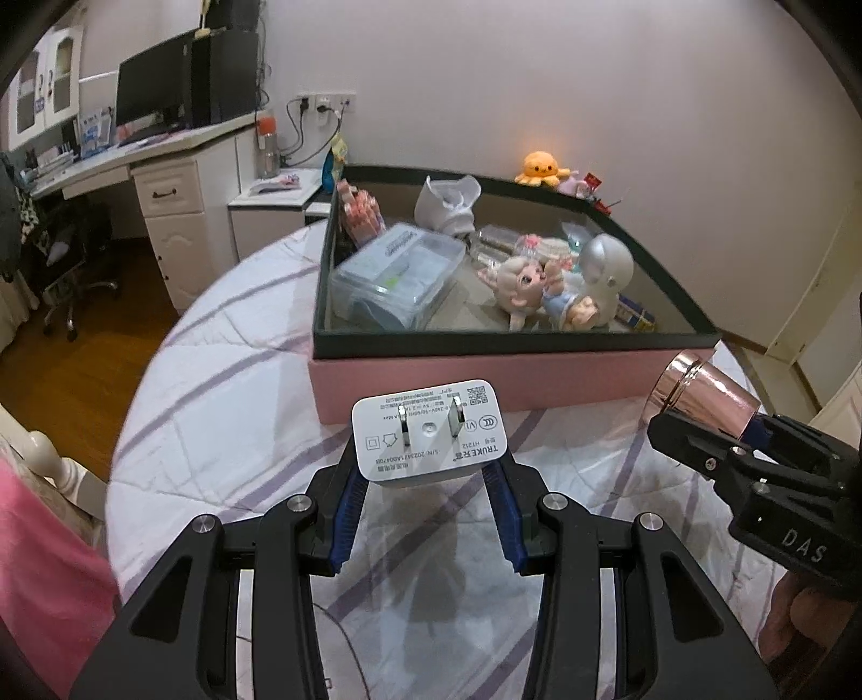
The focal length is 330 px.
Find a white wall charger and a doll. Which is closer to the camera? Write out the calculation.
White wall charger: at (435, 433), depth ≈ 8.4 cm
Doll: at (516, 282), depth ≈ 20.5 cm
Comparison: 8.4 < 20.5
Closer: white wall charger
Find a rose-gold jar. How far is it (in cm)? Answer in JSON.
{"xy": [693, 387], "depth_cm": 11.1}
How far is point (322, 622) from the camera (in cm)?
9.0
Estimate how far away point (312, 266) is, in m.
0.243
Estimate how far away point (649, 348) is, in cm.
15.8
